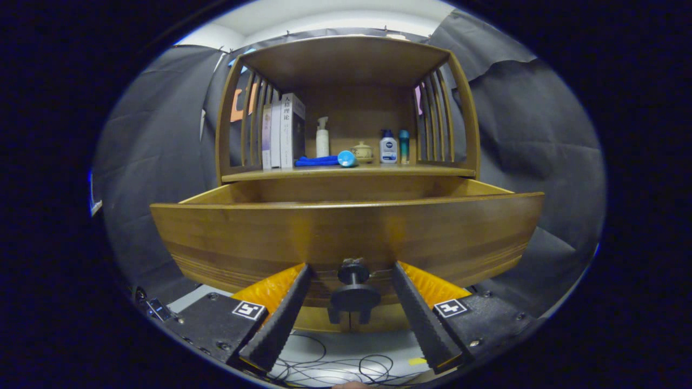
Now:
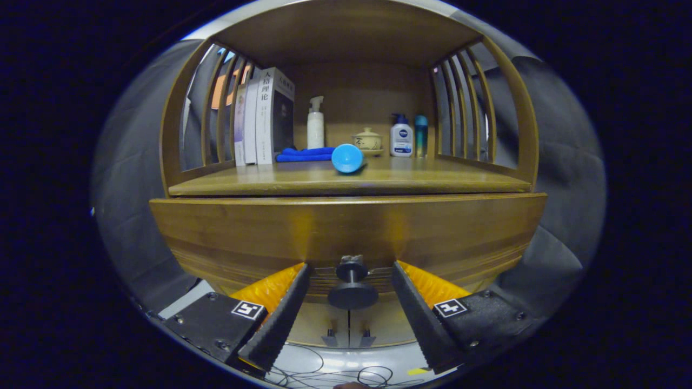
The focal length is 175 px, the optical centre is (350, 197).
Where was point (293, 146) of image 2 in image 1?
[305, 155]
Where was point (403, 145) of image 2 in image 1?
[389, 154]
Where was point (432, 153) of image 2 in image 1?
[413, 160]
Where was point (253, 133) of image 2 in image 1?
[278, 144]
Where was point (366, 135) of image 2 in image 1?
[360, 147]
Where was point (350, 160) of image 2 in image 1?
[348, 160]
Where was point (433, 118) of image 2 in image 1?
[413, 132]
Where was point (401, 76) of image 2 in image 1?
[389, 98]
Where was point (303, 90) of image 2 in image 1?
[312, 112]
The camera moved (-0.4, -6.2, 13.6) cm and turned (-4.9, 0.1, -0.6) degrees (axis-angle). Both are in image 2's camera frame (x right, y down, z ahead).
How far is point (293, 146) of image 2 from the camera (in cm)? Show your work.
In image 1: (305, 155)
Lens distortion: too large to triangulate
Estimated depth: about 45.7 cm
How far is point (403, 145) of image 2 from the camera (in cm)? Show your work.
In image 1: (389, 154)
Lens distortion: too large to triangulate
Estimated depth: about 43.4 cm
